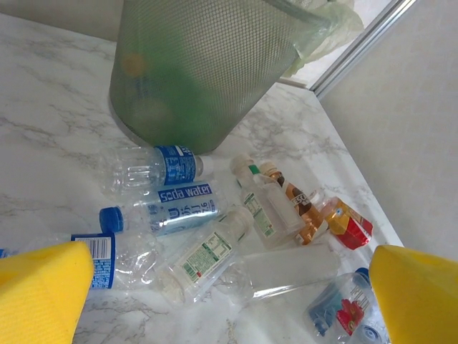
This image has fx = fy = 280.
What is the lateral distance, with direction, from the gripper tips to the bin at (193, 72)? Measure in millimetres. Roughly is fine. Leave out the unit. Positive means right.
=> -45
what is distance of the bin at (193, 72) to the camera
Measure in millimetres. Roughly is fine. Leave out the unit.
=> 316
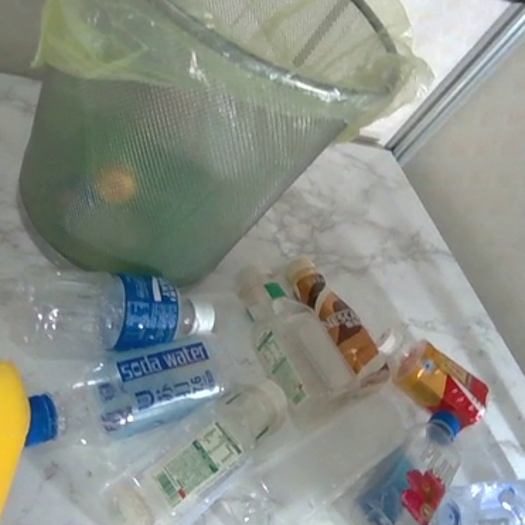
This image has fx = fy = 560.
What is the lateral distance, with direction, from the gripper tips to the bottles at (146, 313)? Measure in millimetres. Roughly is fine. Leave out the unit. Use signs: + is right.
=> -121
what is distance of the bin at (194, 125) to the camera
Measure in millimetres. Roughly is fine. Leave out the unit.
=> 364
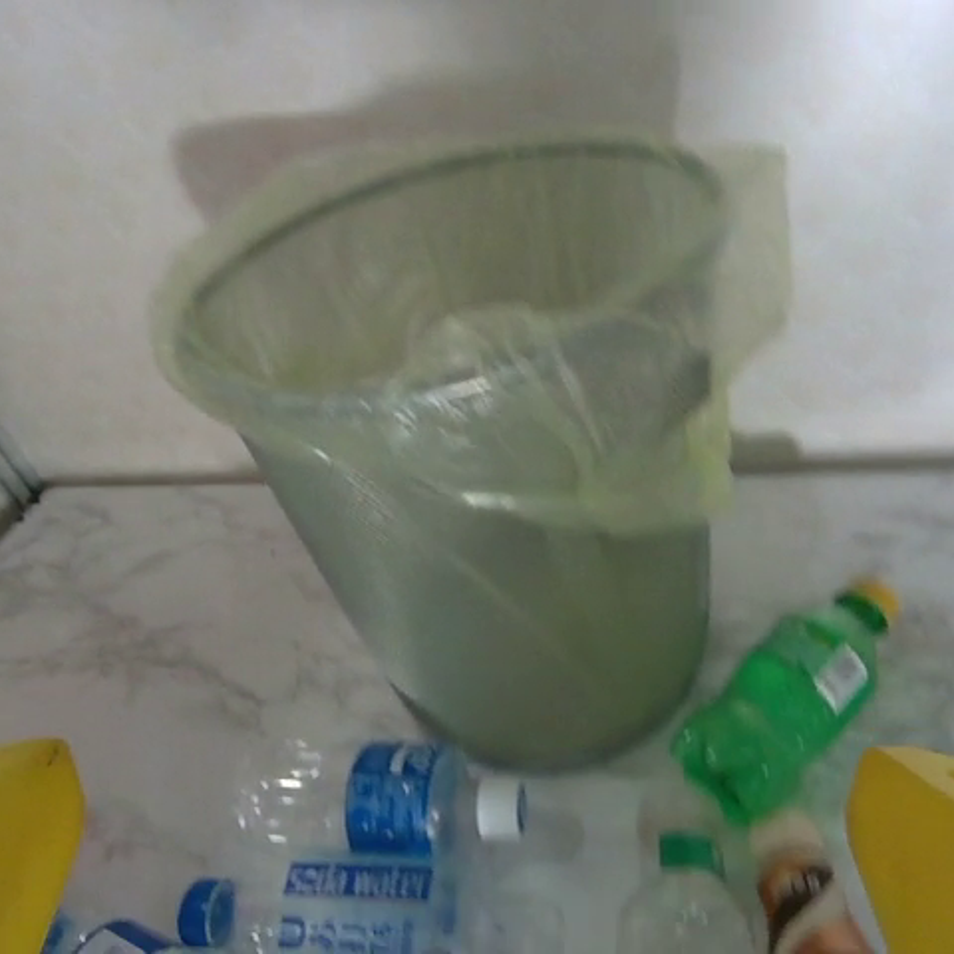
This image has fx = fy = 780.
What is the lateral distance, with direction, from the gripper tips to the bin at (501, 577)? Measure in millimetres. Roughly is fine. Leave out the unit. Positive means right.
=> +14
what is distance of the bin at (501, 577) to the camera
Measure in millimetres. Roughly is fine. Leave out the unit.
=> 322
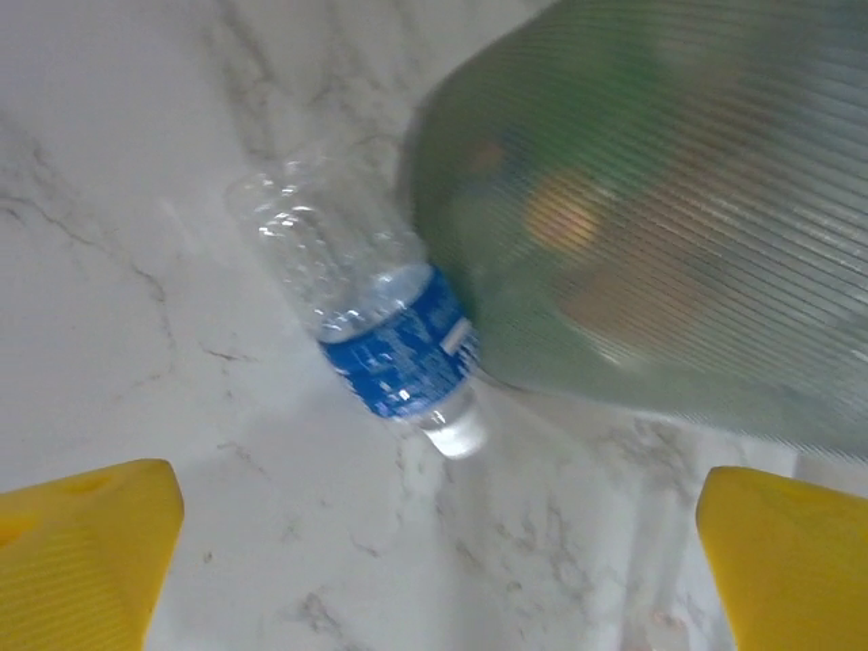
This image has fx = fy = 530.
What is the lateral distance, with direction, from the gripper tips to the bin at (653, 231)? Measure in millimetres. Roughly is fine. Leave out the unit. Use signs: + is right.
=> +70
what is distance of the blue-labelled bottle at (387, 332) to the camera
Measure in millimetres. Roughly is fine. Leave out the unit.
=> 217
